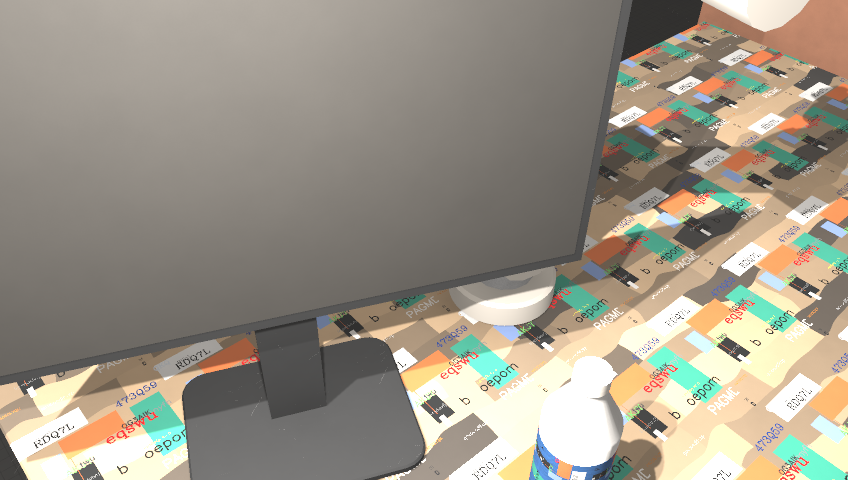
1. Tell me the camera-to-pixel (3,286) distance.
0.566 m
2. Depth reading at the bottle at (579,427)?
0.601 m
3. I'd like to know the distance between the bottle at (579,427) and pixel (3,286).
0.440 m
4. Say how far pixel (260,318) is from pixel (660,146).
0.725 m
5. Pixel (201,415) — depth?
0.774 m
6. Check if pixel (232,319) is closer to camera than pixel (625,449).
Yes
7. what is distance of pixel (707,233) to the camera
1.009 m
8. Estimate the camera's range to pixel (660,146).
1.158 m
